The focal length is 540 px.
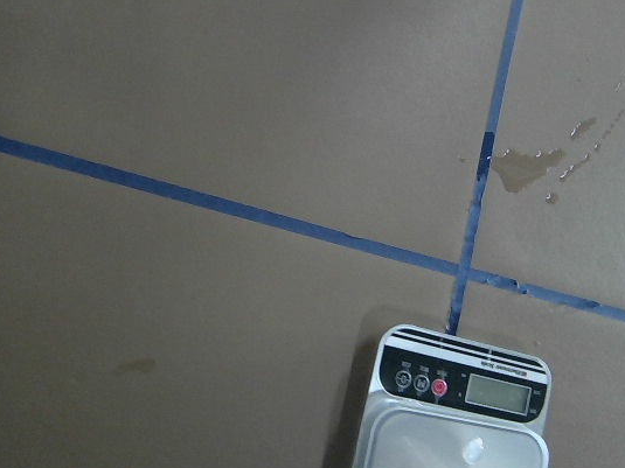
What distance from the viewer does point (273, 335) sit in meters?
0.39

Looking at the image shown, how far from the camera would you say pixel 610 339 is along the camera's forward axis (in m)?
0.47

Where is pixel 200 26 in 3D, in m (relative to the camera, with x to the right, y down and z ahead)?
(-0.079, -0.147, 0.383)

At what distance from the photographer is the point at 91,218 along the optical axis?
14.25 inches

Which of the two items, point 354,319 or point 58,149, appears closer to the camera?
point 58,149

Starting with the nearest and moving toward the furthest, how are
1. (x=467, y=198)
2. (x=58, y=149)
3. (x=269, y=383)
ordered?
(x=58, y=149) < (x=269, y=383) < (x=467, y=198)

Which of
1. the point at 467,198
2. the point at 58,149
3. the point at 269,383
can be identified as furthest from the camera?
the point at 467,198

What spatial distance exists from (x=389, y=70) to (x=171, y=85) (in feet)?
0.54

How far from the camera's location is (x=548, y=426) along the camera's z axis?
450 mm

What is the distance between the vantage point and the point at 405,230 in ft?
1.38

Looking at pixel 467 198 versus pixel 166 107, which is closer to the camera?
pixel 166 107

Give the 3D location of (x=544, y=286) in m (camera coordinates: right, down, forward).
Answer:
(0.193, 0.044, 0.452)

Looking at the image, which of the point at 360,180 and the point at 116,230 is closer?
the point at 116,230

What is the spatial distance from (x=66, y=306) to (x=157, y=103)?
149 millimetres

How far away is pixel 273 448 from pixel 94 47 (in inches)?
12.01

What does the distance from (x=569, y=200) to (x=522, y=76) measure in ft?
0.37

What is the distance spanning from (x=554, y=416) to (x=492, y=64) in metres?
0.29

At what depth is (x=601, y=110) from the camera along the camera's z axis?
0.47m

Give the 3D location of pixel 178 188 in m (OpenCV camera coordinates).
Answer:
(-0.093, -0.032, 0.376)

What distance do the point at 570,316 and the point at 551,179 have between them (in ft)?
0.38

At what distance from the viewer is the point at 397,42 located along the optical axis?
422 mm

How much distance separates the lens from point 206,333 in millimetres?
380

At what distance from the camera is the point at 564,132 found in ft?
1.51
